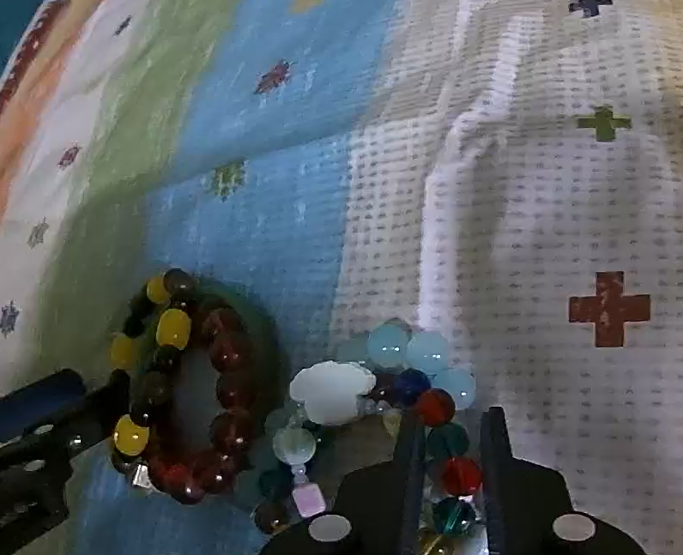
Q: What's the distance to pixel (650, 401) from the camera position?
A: Its depth is about 0.104m.
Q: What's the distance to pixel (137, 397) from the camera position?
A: Its depth is about 0.159m.
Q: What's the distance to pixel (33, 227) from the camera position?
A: Its depth is about 0.312m.
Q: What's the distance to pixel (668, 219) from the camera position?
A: Its depth is about 0.116m.
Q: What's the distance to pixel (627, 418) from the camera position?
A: Its depth is about 0.105m.
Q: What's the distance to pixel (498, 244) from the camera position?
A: Its depth is about 0.138m.
